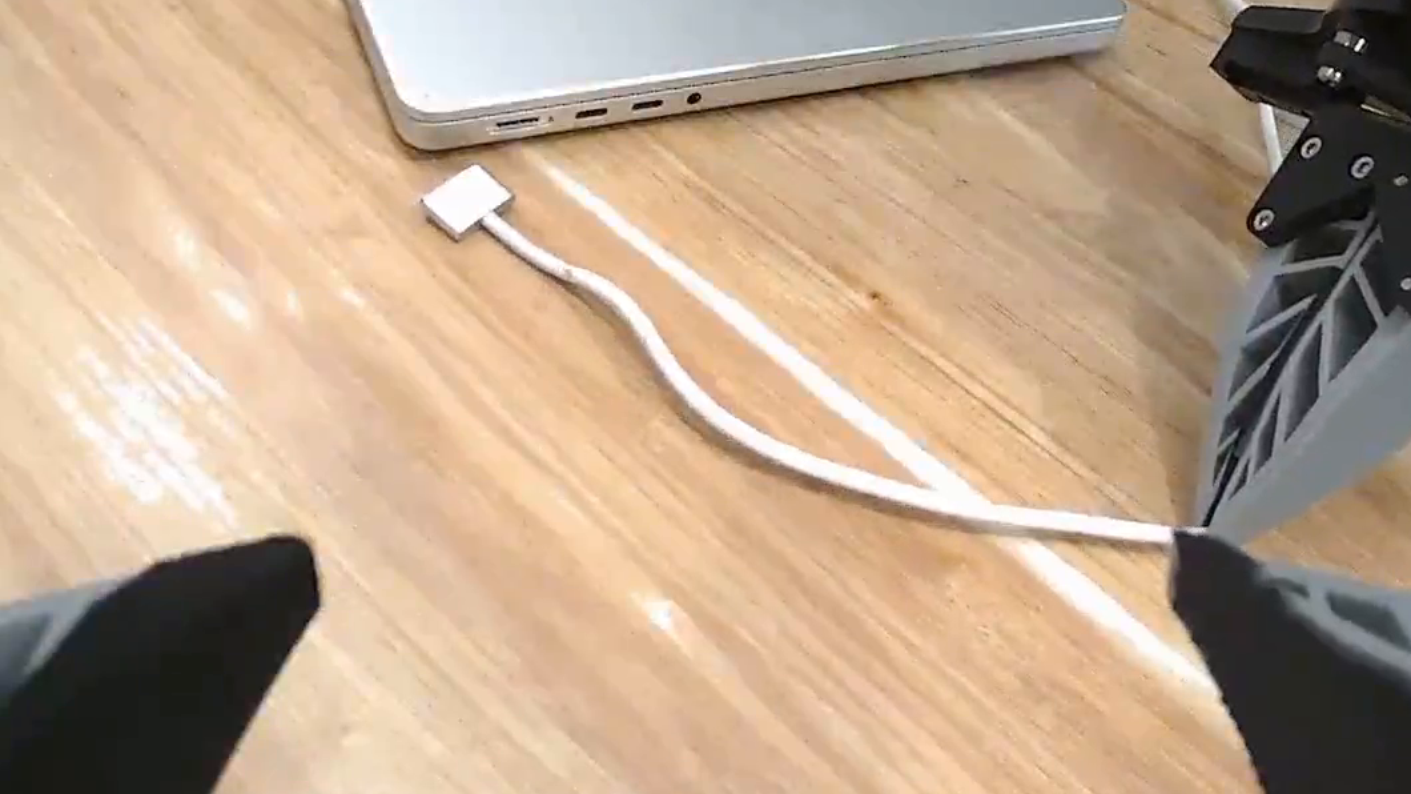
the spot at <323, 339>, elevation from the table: 0 centimetres
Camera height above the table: 21 centimetres
